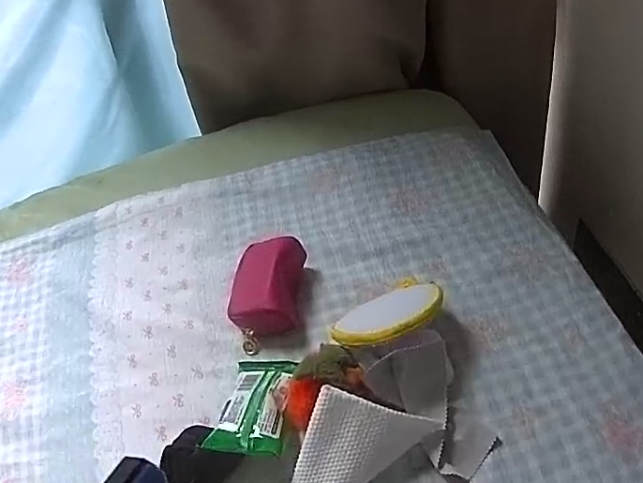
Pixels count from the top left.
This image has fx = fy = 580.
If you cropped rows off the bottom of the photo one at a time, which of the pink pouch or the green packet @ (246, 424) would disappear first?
the green packet
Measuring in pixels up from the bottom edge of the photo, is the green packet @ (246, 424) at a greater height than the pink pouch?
no
